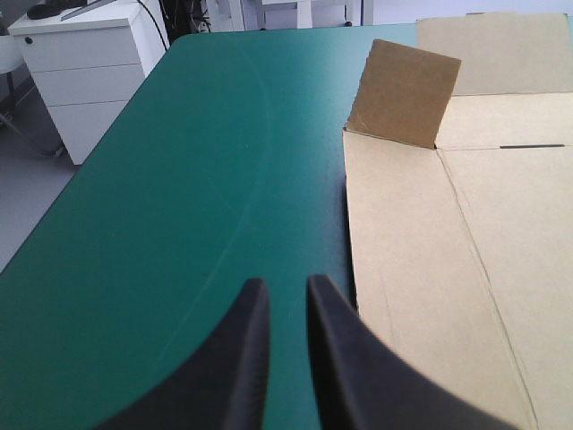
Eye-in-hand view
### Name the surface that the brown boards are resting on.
A dark green tabletop

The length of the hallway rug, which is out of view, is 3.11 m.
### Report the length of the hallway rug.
The hallway rug is 3.11 m long.

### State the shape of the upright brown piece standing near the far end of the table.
It is a flat, four-sided piece, roughly rectangular.

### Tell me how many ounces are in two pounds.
There are 32 ounces in two pounds.

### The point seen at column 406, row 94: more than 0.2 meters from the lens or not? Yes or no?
Yes.

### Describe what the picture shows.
Two dark gripper fingers reach over a dark green tabletop with flat brown boards on its right side and white furniture in the background.

